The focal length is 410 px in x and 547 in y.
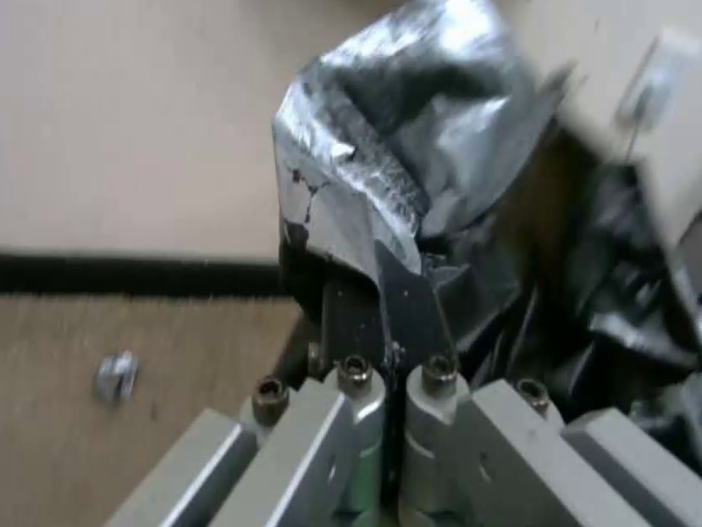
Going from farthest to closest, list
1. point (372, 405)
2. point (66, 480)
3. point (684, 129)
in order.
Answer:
point (684, 129) → point (66, 480) → point (372, 405)

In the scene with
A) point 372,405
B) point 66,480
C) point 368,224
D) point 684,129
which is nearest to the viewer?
point 372,405

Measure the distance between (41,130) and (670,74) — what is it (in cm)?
79.7

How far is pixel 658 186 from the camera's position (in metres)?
0.724

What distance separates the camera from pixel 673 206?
2.481 ft

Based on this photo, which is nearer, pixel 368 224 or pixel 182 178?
pixel 368 224

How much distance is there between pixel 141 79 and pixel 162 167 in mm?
83

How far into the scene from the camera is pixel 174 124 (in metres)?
0.471

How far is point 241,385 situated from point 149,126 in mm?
264

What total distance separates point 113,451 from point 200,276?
0.674ft

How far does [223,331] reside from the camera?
58.5 centimetres

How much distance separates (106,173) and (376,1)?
34.4cm

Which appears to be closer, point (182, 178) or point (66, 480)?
point (66, 480)

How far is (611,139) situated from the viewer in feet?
2.096

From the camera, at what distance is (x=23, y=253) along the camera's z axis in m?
0.502

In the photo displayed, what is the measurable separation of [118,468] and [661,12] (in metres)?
0.771

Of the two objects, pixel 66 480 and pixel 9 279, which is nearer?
pixel 66 480

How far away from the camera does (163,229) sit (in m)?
0.538

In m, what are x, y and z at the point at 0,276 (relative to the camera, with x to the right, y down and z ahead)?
(-0.440, 0.012, 0.502)

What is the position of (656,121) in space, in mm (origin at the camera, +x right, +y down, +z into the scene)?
(457, -159, 636)

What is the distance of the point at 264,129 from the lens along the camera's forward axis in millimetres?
502

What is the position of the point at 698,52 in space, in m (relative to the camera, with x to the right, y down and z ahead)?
(0.478, -0.217, 0.589)

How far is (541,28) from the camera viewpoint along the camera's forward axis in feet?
1.693
